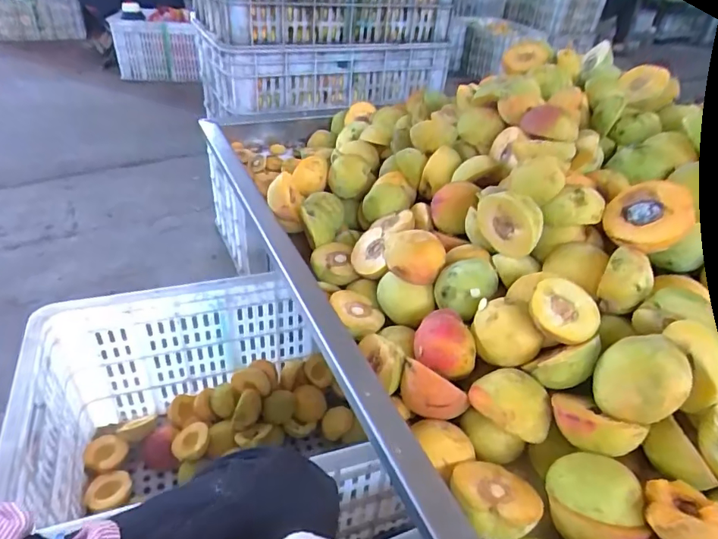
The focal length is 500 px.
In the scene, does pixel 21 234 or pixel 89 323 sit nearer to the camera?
pixel 89 323

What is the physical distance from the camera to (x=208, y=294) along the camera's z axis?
780 millimetres

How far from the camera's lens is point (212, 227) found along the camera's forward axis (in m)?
1.44

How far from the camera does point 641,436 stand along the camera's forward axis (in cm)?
35.1

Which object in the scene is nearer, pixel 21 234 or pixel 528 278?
pixel 528 278

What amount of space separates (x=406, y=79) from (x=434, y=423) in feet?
3.00

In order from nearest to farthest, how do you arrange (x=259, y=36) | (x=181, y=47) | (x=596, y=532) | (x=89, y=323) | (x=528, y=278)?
1. (x=596, y=532)
2. (x=528, y=278)
3. (x=89, y=323)
4. (x=259, y=36)
5. (x=181, y=47)

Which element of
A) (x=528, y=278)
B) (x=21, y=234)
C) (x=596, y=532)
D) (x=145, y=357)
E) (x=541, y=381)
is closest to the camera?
(x=596, y=532)

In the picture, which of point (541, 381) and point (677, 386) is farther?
point (541, 381)

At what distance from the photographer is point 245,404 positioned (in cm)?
83.4

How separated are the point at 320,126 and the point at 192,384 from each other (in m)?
0.51

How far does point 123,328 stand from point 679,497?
0.71 meters

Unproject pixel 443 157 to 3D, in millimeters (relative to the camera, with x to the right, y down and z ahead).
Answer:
(108, -144, 642)

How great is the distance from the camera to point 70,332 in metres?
0.72

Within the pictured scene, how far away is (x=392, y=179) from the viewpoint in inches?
25.52

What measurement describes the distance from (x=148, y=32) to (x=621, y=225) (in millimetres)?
2511

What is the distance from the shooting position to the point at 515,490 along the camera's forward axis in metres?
0.36

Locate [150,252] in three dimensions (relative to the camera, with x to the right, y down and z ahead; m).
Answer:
(-0.577, -0.047, 1.383)

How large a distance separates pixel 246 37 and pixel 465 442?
80.1cm

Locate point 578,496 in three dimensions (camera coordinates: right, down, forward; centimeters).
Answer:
(14.8, 15.3, 33.6)

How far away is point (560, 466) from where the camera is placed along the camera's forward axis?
35.7cm

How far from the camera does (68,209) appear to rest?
1.43m

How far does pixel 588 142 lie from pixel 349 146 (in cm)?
33.9
